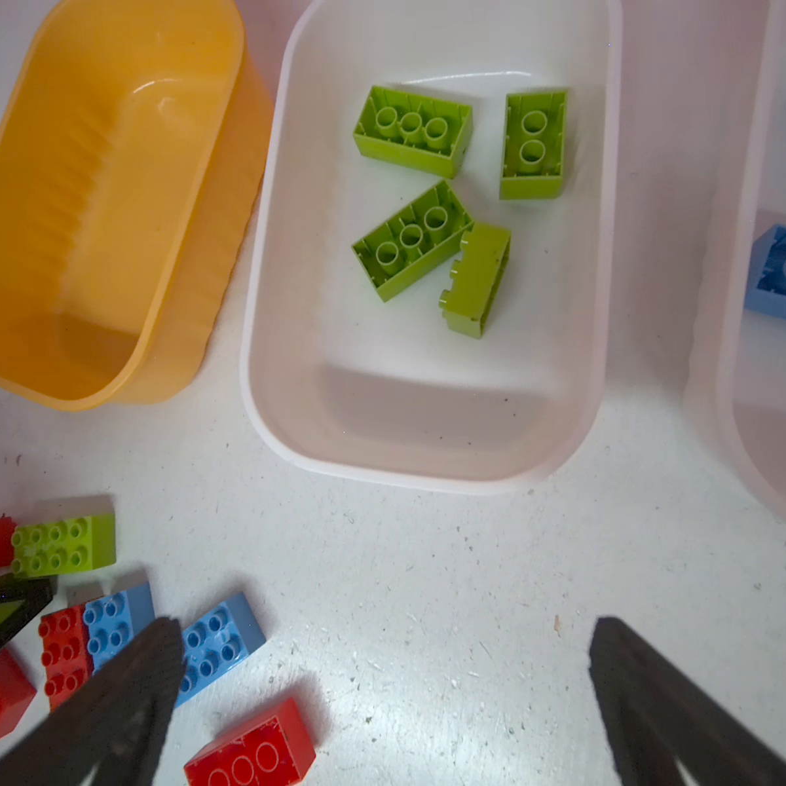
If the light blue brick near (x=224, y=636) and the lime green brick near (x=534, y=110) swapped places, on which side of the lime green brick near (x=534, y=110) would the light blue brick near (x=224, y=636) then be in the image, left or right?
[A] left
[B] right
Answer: B
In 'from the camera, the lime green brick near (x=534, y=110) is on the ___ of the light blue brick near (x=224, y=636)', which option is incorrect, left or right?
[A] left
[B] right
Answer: A
